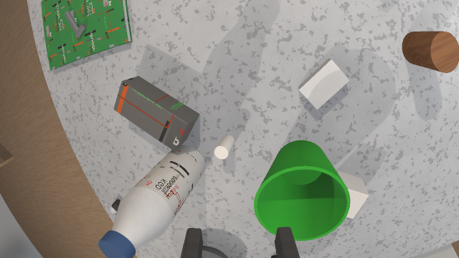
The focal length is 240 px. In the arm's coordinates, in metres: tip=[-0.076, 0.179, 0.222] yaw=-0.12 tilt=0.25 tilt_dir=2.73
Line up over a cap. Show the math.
Cap: pixel (224, 147)
Going straight down, the gripper lands at: (265, 141)
Error right in the picture: about -0.040 m
Error up in the picture: about 0.003 m
Picture right, in the arm's axes = (cos(yaw), sin(yaw)) = (cos(-0.12), sin(-0.12)) = (0.993, -0.120)
Picture up, in the arm's axes = (-sin(yaw), cos(yaw)) = (0.120, 0.993)
Move = error right * picture right + error up * picture up = -0.040 * (0.993, -0.120) + 0.003 * (0.120, 0.993) = (-0.039, 0.008) m
Target = tip + move = (-0.076, 0.179) + (-0.039, 0.008) = (-0.115, 0.187) m
Length of the move = sqrt((-0.039)^2 + 0.008^2) = 0.040 m
Lined up to begin with (within 0.02 m)? 0.040 >= 0.02, so no
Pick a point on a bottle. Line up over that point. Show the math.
Bottle: pixel (153, 203)
Going straight down, the gripper lands at: (265, 141)
Error right in the picture: about -0.084 m
Error up in the picture: about -0.021 m
Picture right, in the arm's axes = (cos(yaw), sin(yaw)) = (cos(-0.12), sin(-0.12)) = (0.993, -0.120)
Picture up, in the arm's axes = (-sin(yaw), cos(yaw)) = (0.120, 0.993)
Move = error right * picture right + error up * picture up = -0.084 * (0.993, -0.120) + (-0.021) * (0.120, 0.993) = (-0.086, -0.011) m
Target = tip + move = (-0.076, 0.179) + (-0.086, -0.011) = (-0.162, 0.168) m
Length of the move = sqrt((-0.086)^2 + (-0.011)^2) = 0.087 m
Lined up to begin with (within 0.02 m)? 0.087 >= 0.02, so no
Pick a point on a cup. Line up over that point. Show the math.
Cup: pixel (302, 193)
Going straight down, the gripper lands at: (265, 141)
Error right in the picture: about 0.049 m
Error up in the picture: about -0.053 m
Picture right, in the arm's axes = (cos(yaw), sin(yaw)) = (cos(-0.12), sin(-0.12)) = (0.993, -0.120)
Picture up, in the arm's axes = (-sin(yaw), cos(yaw)) = (0.120, 0.993)
Move = error right * picture right + error up * picture up = 0.049 * (0.993, -0.120) + (-0.053) * (0.120, 0.993) = (0.042, -0.059) m
Target = tip + move = (-0.076, 0.179) + (0.042, -0.059) = (-0.034, 0.120) m
Length of the move = sqrt(0.042^2 + (-0.059)^2) = 0.072 m
Lined up to begin with (within 0.02 m)? 0.072 >= 0.02, so no
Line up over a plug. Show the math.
Plug: pixel (115, 206)
Going straight down, the gripper lands at: (265, 141)
Error right in the picture: about -0.243 m
Error up in the picture: about -0.146 m
Picture right, in the arm's axes = (cos(yaw), sin(yaw)) = (cos(-0.12), sin(-0.12)) = (0.993, -0.120)
Picture up, in the arm's axes = (-sin(yaw), cos(yaw)) = (0.120, 0.993)
Move = error right * picture right + error up * picture up = -0.243 * (0.993, -0.120) + (-0.146) * (0.120, 0.993) = (-0.259, -0.116) m
Target = tip + move = (-0.076, 0.179) + (-0.259, -0.116) = (-0.335, 0.063) m
Length of the move = sqrt((-0.259)^2 + (-0.116)^2) = 0.284 m
Lined up to begin with (within 0.02 m)? 0.284 >= 0.02, so no
